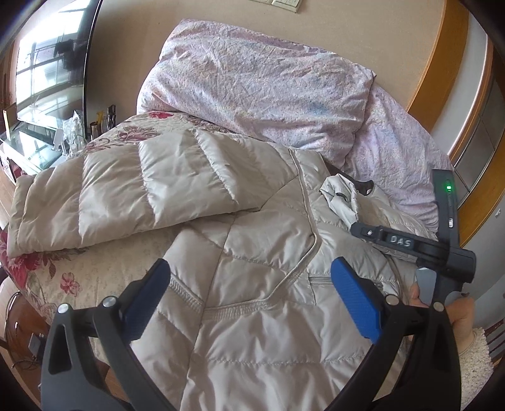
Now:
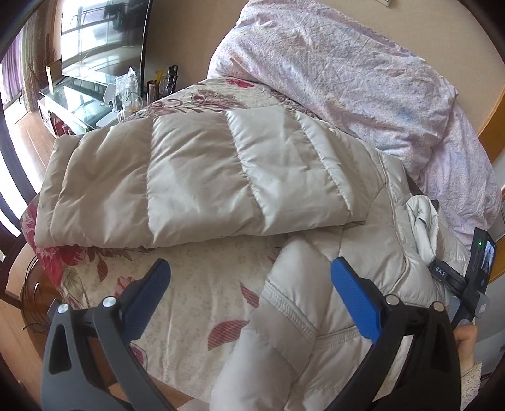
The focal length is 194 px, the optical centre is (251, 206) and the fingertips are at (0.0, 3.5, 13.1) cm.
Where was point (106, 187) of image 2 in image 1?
[53, 210]
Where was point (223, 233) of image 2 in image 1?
[126, 230]
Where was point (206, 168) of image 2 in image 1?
[116, 187]
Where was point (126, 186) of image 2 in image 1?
[65, 207]
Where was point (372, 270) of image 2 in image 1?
[264, 250]
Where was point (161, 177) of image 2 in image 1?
[87, 198]
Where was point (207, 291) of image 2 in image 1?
[121, 278]
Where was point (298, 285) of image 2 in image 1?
[179, 262]
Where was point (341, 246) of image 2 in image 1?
[230, 231]
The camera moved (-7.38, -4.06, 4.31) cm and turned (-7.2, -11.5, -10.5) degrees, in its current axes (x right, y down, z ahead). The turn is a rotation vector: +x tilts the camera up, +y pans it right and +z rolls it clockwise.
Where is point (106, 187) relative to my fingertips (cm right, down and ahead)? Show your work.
In image 1: (53, 210)
Lens distortion: too large to triangulate
Estimated depth ≈ 14.1 cm
Right of the camera ≈ -13.3 cm
Down from the camera ≈ -1.7 cm
From the fingertips = (right, down, depth) − fingertips = (-13.3, -1.7, 14.1) − (0.0, 3.5, 13.1) = (-13.3, -5.2, 1.0) cm
Between the fingers? no
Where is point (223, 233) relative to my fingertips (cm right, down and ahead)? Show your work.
In image 1: (126, 230)
Lens distortion: too large to triangulate
Estimated depth ≈ 15.4 cm
Right of the camera = (x − centre x) × depth ÷ focal length = (223 − 251) × 15.4 ÷ 194 = -2.2 cm
Down from the camera = (y − centre y) × depth ÷ focal length = (233 − 206) × 15.4 ÷ 194 = 2.1 cm
From the fingertips = (right, down, depth) − fingertips = (-2.2, 2.1, 15.4) − (0.0, 3.5, 13.1) = (-2.2, -1.4, 2.3) cm
Between the fingers? no
